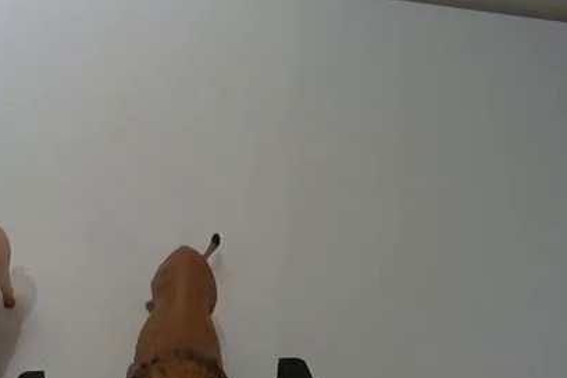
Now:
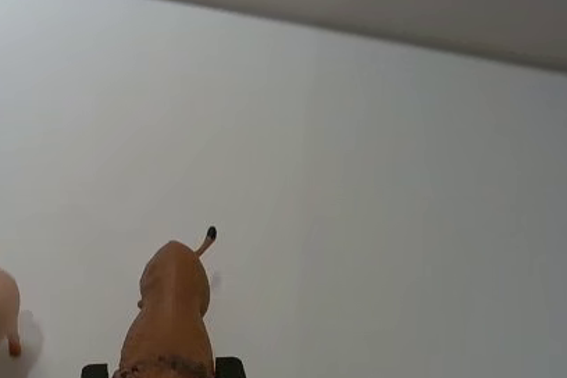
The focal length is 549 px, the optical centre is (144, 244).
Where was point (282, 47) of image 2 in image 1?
[266, 8]
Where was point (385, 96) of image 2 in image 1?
[369, 51]
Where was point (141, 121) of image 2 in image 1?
[127, 84]
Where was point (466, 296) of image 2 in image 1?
[449, 238]
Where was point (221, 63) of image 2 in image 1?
[205, 25]
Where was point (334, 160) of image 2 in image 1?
[318, 114]
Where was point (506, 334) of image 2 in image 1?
[488, 272]
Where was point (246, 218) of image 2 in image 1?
[232, 172]
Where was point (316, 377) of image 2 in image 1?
[302, 318]
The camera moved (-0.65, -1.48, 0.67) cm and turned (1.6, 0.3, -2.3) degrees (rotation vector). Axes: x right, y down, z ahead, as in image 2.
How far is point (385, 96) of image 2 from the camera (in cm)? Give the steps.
Same point in image 1: (369, 51)
Lens distortion: small
Without the rotation = (369, 51) rotated by (-1.6, -0.3, 2.3) degrees = (371, 77)
Disparity in y = 77 - 96 = -19 px
Pixels from centre = 77 - 244 = -167 px
Depth = (focal length * move down - pixels from centre * move ahead) / disparity = (549 * (-1.48) - (-167) * 0.67) / (-19) = (-812.52 - (-111.89)) / (-19) = -700.63 / (-19) = 36.9 cm
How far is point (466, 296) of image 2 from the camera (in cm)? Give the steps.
Same point in image 1: (449, 238)
Lens distortion: small
Without the rotation = (449, 238) rotated by (-1.6, -0.3, 2.3) degrees = (445, 265)
Disparity in y = 265 - 296 = -31 px
Pixels from centre = 265 - 244 = 21 px
Depth = (focal length * move down - pixels from centre * move ahead) / disparity = (549 * (-1.48) - 21 * 0.67) / (-31) = (-812.52 - 14.07) / (-31) = -826.59 / (-31) = 26.7 cm
